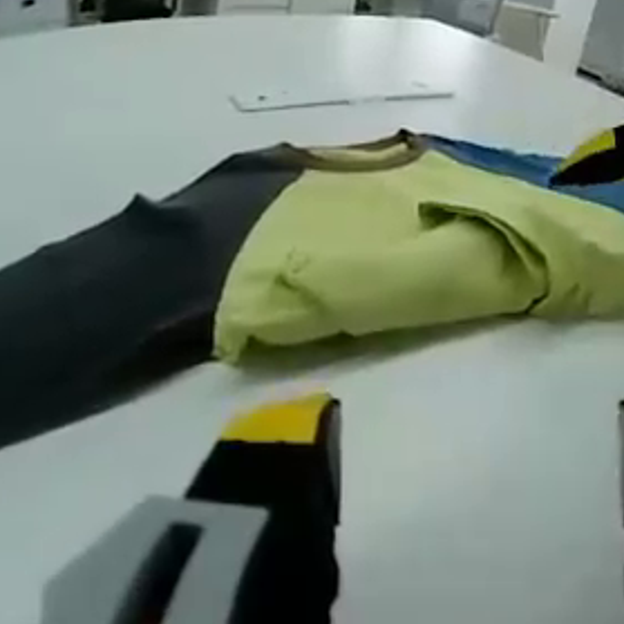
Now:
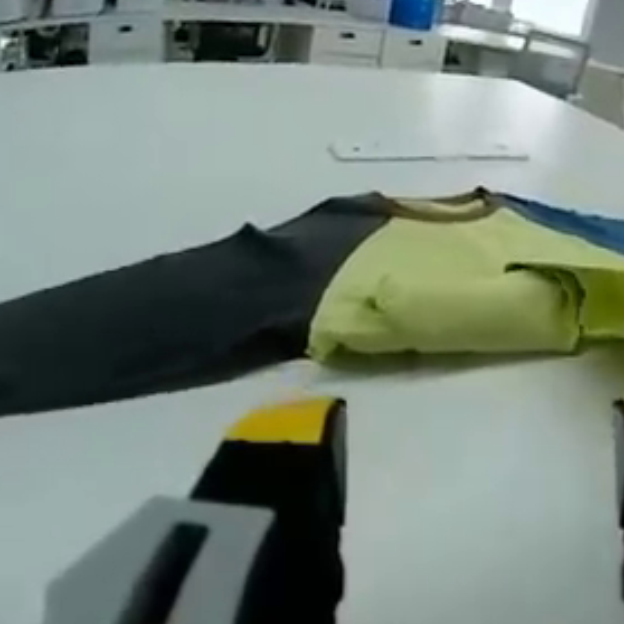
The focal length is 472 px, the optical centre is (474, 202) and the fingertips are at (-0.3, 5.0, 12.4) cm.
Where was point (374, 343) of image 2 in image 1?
[295, 331]
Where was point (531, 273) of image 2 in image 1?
[467, 226]
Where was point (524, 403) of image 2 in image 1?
[481, 378]
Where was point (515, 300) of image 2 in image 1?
[454, 260]
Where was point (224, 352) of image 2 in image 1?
[122, 364]
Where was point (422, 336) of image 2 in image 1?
[352, 314]
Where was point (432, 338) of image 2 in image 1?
[365, 316]
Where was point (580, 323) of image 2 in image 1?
[532, 281]
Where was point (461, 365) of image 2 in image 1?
[404, 345]
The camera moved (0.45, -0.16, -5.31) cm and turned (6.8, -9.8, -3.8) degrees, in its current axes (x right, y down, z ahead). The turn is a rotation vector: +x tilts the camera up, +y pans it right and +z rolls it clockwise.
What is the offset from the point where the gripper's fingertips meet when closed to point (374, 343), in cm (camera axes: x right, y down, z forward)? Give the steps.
Match in image 1: (295, 331)
Lens distortion: significant, but it mostly cancels in the depth
With the camera's turn undone = (295, 331) rotated by (-6.8, 9.8, 3.8) degrees = (368, 376)
Parallax in y = 376 - 343 = 33 px
Pixels from centre = 376 - 202 = 174 px
Depth = (focal length · move down - pixels from centre · move ahead) / parallax = (472 · (-0.16) - 174 · (-5.31)) / 33 = (-75.52 - (-923.94)) / 33 = 848.42 / 33 = 25.7 cm
Right of the camera ≈ -5.7 cm
Down from the camera ≈ 8.0 cm
From the fingertips = (right, down, depth) - fingertips = (-5.7, 8.0, 25.7) - (-0.3, 5.0, 12.4) = (-5.4, 3.0, 13.3) cm
If I closed now, would that point be between the fingertips? no
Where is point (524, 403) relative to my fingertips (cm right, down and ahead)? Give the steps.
Match in image 1: (481, 378)
Lens distortion: too large to triangulate
Estimated depth ≈ 25.7 cm
Right of the camera ≈ 2.9 cm
Down from the camera ≈ 11.7 cm
From the fingertips = (right, down, depth) - fingertips = (2.9, 11.7, 25.7) - (-0.3, 5.0, 12.4) = (3.2, 6.7, 13.3) cm
If I closed now, would that point be between the fingertips? no
